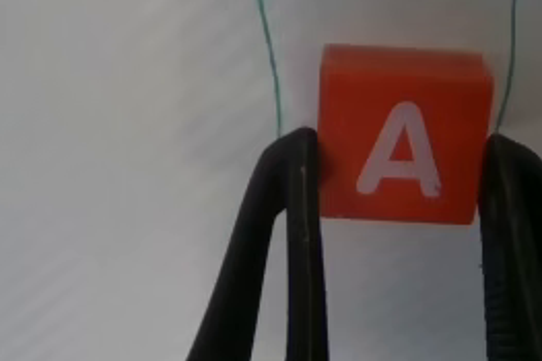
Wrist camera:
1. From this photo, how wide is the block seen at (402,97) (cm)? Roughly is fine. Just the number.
3
